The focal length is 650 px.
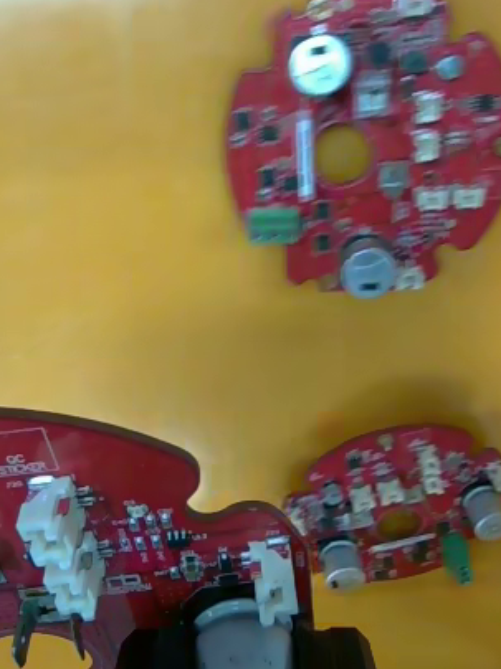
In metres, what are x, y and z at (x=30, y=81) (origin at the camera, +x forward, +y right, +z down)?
(0.199, -0.068, -0.078)

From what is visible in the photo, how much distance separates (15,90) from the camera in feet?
0.66

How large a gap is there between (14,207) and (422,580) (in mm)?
228

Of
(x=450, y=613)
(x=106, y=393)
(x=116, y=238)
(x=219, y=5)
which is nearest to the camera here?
(x=219, y=5)

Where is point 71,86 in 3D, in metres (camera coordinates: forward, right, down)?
(0.201, -0.055, -0.077)

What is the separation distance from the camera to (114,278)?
0.23 metres

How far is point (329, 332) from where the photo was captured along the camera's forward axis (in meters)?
0.24

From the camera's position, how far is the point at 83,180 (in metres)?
0.21

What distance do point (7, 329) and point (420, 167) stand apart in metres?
0.15

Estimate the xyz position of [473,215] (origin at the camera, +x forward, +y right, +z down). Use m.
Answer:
(0.207, 0.071, -0.038)

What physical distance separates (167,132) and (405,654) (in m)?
0.23

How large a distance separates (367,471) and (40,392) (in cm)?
12.7

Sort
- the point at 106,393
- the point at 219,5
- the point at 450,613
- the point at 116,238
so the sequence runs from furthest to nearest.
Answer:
the point at 450,613
the point at 106,393
the point at 116,238
the point at 219,5

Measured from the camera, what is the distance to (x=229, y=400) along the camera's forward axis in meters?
0.25

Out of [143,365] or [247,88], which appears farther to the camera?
[143,365]

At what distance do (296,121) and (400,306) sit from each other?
0.249 ft

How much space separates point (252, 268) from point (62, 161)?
0.07 m

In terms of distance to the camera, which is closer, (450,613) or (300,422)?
(300,422)

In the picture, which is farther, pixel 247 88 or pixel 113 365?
pixel 113 365

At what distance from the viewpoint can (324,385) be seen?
0.808 ft

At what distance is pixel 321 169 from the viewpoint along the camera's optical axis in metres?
0.21

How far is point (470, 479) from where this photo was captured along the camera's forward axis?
254 mm

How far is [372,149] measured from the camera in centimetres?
20.4
